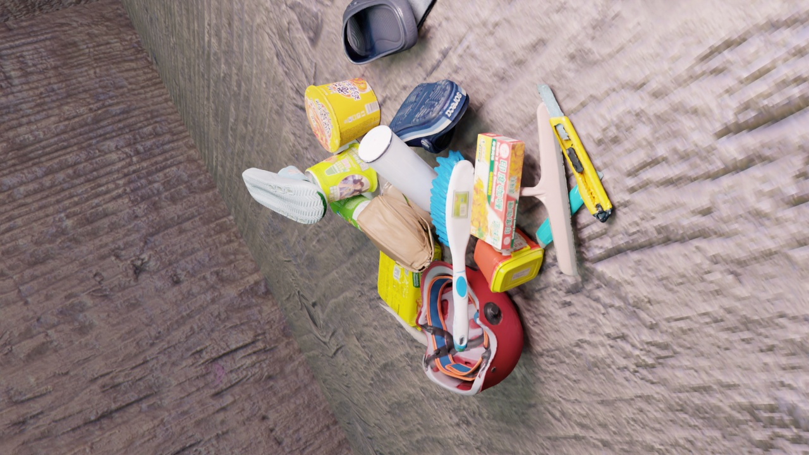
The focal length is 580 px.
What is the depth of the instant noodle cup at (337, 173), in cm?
120.5
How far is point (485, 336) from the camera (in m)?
0.977
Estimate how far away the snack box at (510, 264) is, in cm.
91.7
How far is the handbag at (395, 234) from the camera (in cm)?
101.2
